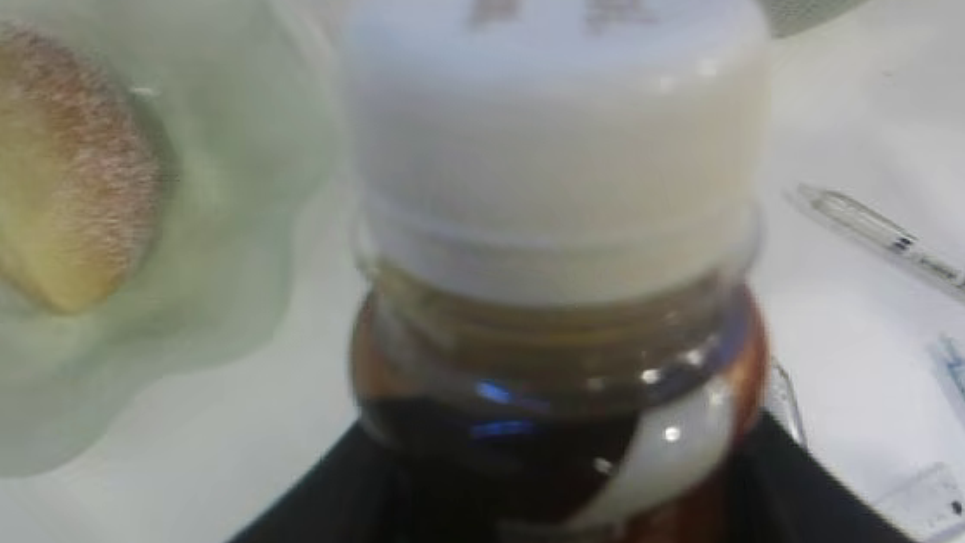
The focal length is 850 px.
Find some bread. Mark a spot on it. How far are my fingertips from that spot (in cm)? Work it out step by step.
Where the fingertips would meet: at (567, 436), depth ≈ 12.0 cm
Bread: at (78, 172), depth ≈ 27.5 cm
Forward = object depth − fingertip depth = 27.5 − 12.0 = 15.5 cm
Right of the fingertips ≈ -15.4 cm
Down from the fingertips ≈ -4.5 cm
Total distance = √(forward² + right² + down²) = √(15.5² + (-15.4)² + (-4.5)²) = 22.3 cm
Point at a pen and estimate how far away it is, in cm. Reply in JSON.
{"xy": [836, 206], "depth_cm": 43.2}
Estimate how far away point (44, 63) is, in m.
0.284
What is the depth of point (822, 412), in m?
0.390
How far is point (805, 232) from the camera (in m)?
0.428
